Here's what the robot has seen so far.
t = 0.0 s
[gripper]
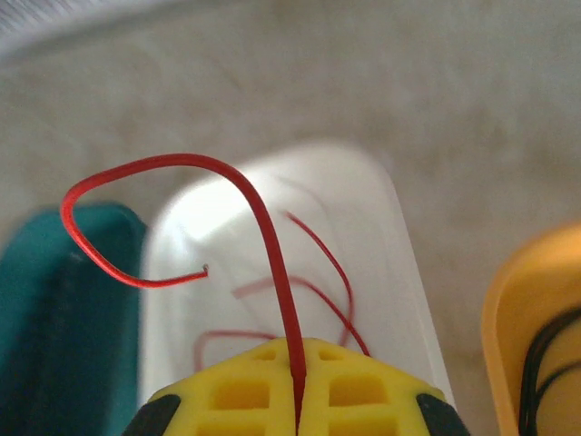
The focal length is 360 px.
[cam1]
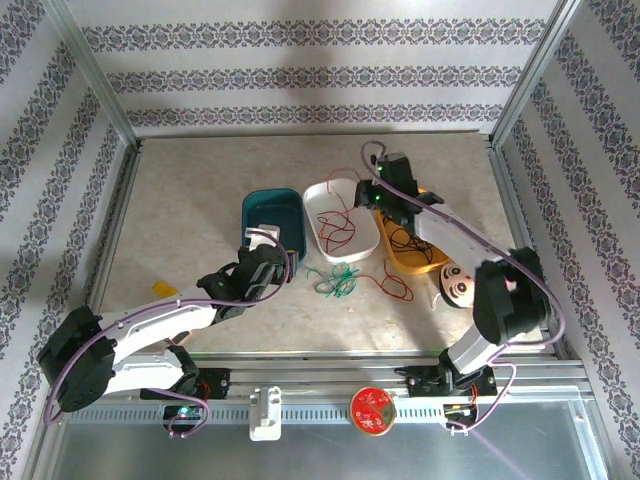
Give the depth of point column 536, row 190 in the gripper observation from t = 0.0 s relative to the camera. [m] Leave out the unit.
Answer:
0.219
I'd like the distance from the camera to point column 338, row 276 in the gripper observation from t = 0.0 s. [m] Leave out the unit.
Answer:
0.245
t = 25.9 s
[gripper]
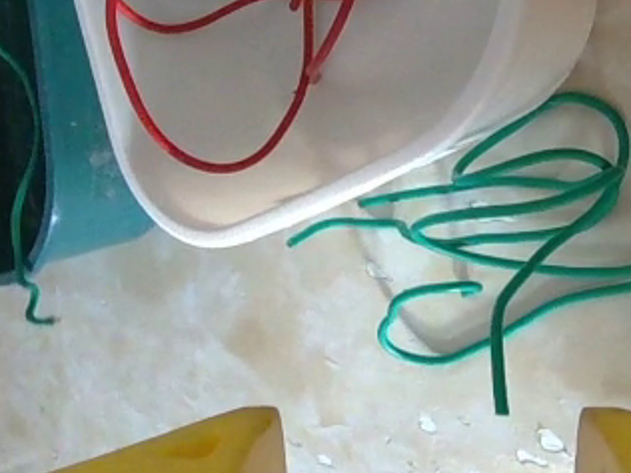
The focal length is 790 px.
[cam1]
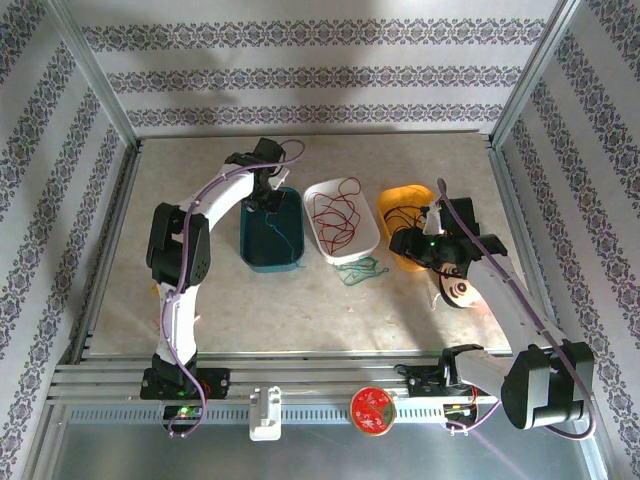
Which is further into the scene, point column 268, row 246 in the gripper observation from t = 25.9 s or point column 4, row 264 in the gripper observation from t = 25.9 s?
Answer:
point column 4, row 264 in the gripper observation from t = 25.9 s
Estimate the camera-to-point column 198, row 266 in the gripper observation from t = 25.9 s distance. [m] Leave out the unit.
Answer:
0.351
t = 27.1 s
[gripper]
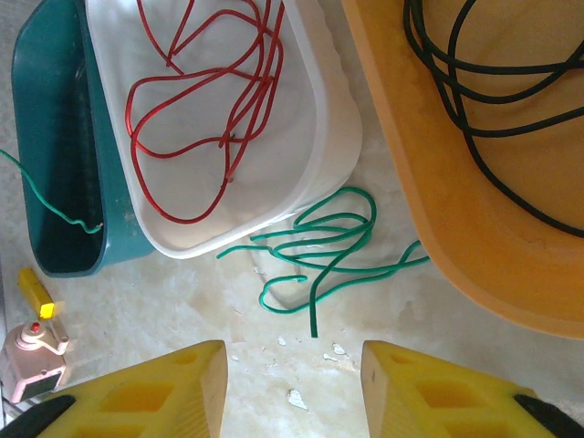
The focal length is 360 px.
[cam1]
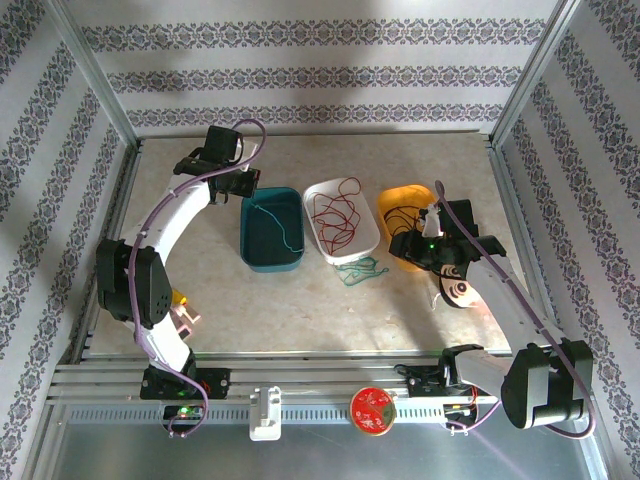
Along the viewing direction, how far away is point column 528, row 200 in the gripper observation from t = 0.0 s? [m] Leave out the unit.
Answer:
0.219
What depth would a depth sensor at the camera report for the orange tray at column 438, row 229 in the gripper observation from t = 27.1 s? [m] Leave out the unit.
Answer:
0.135
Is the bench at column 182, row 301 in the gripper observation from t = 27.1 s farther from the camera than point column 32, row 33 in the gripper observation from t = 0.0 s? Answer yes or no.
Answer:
No.
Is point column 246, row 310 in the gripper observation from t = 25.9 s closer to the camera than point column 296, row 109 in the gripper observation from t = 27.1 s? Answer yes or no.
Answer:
No.
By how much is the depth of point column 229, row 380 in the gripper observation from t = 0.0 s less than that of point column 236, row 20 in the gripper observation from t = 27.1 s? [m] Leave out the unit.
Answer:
0.192
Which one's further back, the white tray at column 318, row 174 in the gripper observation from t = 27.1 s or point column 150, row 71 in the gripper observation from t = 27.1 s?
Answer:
point column 150, row 71 in the gripper observation from t = 27.1 s
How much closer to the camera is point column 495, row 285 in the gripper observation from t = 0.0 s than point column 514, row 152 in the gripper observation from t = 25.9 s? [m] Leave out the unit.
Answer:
0.077
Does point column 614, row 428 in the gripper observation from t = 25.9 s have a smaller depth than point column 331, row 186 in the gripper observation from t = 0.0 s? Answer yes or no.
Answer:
Yes.
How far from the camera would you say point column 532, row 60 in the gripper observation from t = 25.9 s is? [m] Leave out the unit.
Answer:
0.176
